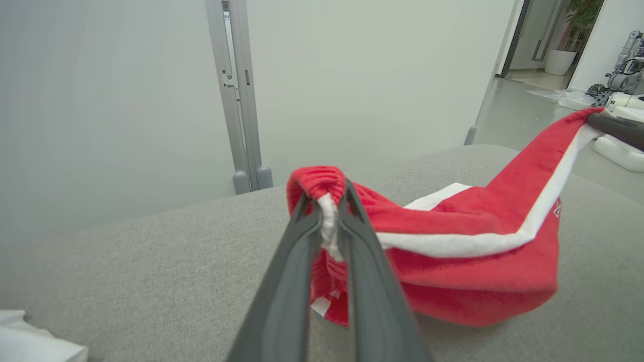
What depth does the camera see the gathered waistband at (317, 179) at? Roughly is fine. Write numbers in words.
Ten centimetres.
Can you tell me whether the point at (587, 299) or the point at (273, 75) is closer to the camera?
The point at (587, 299).
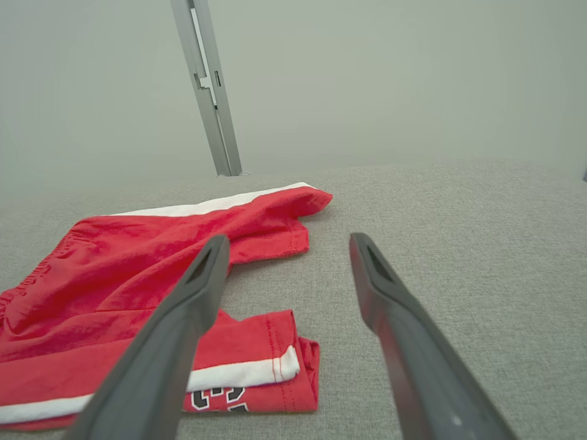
What depth does the camera see the shorts at (130, 294) at? Roughly is fine. Write numbers in words.
Twenty-four centimetres.
Can you tell me whether the point at (466, 172) or the point at (236, 410) is closer to the camera?
The point at (236, 410).
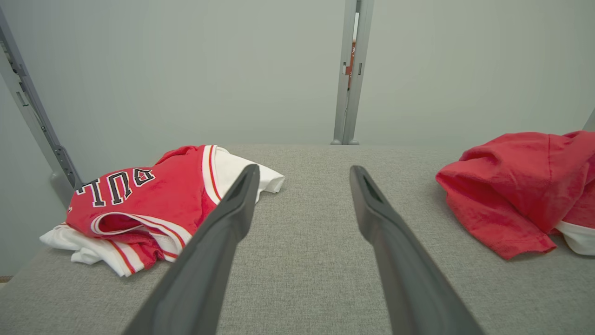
What depth does the camera see the point at (175, 87) at? Roughly is fine. Write numbers in words.
Seventy-one centimetres.
Can you tell me whether the shorts at (512, 185) or the point at (54, 211) is closer to the camera?
The shorts at (512, 185).
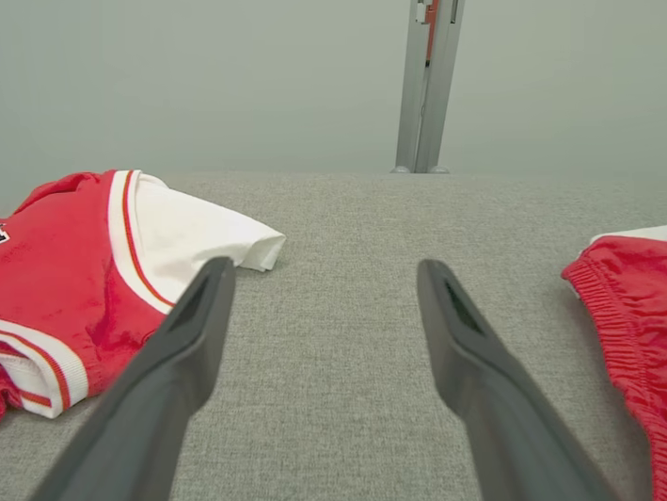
What depth does the camera see the jersey at (10, 300) at? Roughly is fine. Write numbers in words.
Twenty-three centimetres.
Can you tell me whether the point at (582, 311) or the point at (341, 462) is closer to the camera?
The point at (341, 462).
